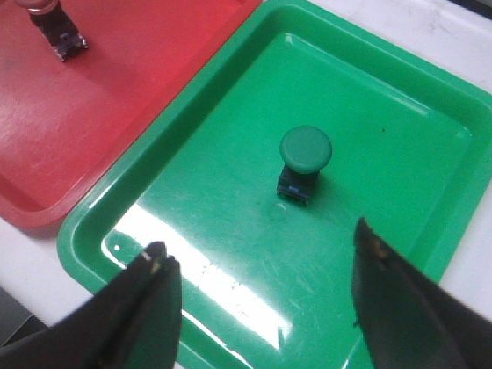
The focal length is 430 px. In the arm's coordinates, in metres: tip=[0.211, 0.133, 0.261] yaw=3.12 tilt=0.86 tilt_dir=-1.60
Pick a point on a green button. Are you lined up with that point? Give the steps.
Green button: at (306, 148)
Going straight down, the gripper lands at: (266, 346)
Offset right in the picture ≈ 0.032 m
Offset up in the picture ≈ 0.124 m
Picture right, in the arm's axes = (cos(yaw), sin(yaw)) = (cos(3.12), sin(3.12)) = (-1.000, 0.022)
Picture up, in the arm's axes = (-sin(yaw), cos(yaw)) = (-0.022, -1.000)
Move = offset right × picture right + offset up × picture up = 0.032 × (-1.000, 0.022) + 0.124 × (-0.022, -1.000) = (-0.035, -0.123) m
Goal = tip + move = (0.211, 0.133) + (-0.035, -0.123) = (0.176, 0.010) m
Distance to move = √((-0.035)² + (-0.123)²) = 0.128 m
Lined up (within 0.02 m)? 0.128 ≥ 0.02, so no
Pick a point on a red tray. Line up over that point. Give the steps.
Red tray: at (154, 12)
Going straight down, the gripper lands at: (266, 346)
Offset right in the picture ≈ -0.109 m
Offset up in the picture ≈ 0.322 m
Picture right, in the arm's axes = (cos(yaw), sin(yaw)) = (cos(3.12), sin(3.12)) = (-1.000, 0.022)
Picture up, in the arm's axes = (-sin(yaw), cos(yaw)) = (-0.022, -1.000)
Move = offset right × picture right + offset up × picture up = -0.109 × (-1.000, 0.022) + 0.322 × (-0.022, -1.000) = (0.102, -0.324) m
Goal = tip + move = (0.211, 0.133) + (0.102, -0.324) = (0.313, -0.191) m
Distance to move = √(0.102² + (-0.324)²) = 0.340 m
Lined up before the move (within 0.02 m)? 0.340 ≥ 0.02, so no
